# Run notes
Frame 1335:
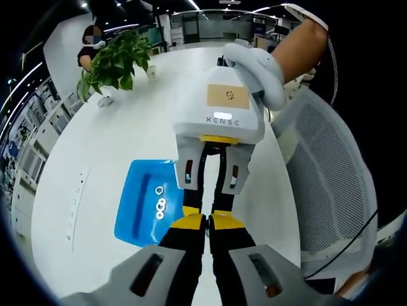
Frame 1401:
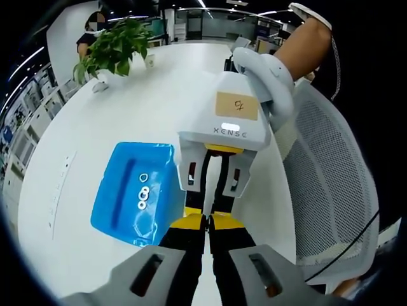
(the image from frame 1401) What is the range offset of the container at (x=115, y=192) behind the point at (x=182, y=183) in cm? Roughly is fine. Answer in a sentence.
It's 5 centimetres farther away.

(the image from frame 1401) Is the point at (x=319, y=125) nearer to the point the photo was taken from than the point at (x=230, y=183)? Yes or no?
no

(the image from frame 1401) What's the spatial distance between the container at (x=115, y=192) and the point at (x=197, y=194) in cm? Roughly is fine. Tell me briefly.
Approximately 17 centimetres.

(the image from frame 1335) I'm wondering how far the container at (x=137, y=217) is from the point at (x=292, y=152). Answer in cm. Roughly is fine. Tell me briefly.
roughly 43 centimetres

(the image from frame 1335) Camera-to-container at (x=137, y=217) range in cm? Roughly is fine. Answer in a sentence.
The container at (x=137, y=217) sits about 23 centimetres away.

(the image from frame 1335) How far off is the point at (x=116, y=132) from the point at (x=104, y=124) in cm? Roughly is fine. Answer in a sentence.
They're about 12 centimetres apart.

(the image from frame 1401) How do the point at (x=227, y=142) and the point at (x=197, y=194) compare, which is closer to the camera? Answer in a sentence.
The nearer one is the point at (x=227, y=142).

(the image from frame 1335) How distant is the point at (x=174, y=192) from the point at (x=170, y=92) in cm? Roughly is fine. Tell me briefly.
About 43 centimetres, straight-line.

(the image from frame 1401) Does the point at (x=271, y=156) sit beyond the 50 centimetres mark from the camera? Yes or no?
no

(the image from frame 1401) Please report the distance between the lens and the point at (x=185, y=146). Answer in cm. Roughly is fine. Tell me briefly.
About 14 centimetres.

